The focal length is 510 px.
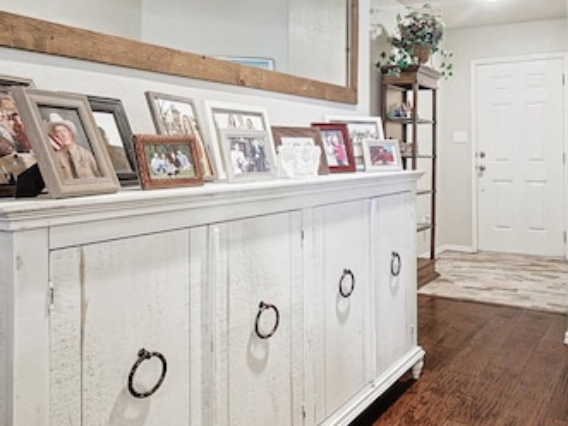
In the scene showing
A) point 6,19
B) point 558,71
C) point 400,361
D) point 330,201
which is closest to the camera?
point 6,19

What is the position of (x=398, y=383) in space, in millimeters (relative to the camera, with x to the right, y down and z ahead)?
(548, 784, 2419)

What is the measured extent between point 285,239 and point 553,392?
1534 millimetres

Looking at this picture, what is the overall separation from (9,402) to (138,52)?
0.99m

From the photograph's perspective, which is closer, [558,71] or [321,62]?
[321,62]

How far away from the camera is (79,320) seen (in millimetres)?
1135

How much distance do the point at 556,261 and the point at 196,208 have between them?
4.48 meters

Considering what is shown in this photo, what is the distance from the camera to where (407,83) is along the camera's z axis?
4008mm

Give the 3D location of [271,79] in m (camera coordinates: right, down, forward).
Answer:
(-0.04, -0.55, 2.10)

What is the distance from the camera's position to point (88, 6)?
1.53 metres

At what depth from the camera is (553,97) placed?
469 cm

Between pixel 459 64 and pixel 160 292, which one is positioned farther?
pixel 459 64

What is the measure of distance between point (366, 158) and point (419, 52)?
6.46 feet

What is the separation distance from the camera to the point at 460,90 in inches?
207

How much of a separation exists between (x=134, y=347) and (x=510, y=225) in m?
4.72

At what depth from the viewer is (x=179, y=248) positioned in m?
1.31

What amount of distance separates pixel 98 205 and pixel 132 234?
116 mm

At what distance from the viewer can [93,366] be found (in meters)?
1.17

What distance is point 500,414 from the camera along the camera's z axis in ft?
6.81

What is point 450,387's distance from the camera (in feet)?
7.73

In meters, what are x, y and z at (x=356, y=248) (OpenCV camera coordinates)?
(0.28, 0.13, 1.95)

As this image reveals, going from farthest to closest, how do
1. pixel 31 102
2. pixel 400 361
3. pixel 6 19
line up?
pixel 400 361
pixel 6 19
pixel 31 102

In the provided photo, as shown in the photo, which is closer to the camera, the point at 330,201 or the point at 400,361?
the point at 330,201
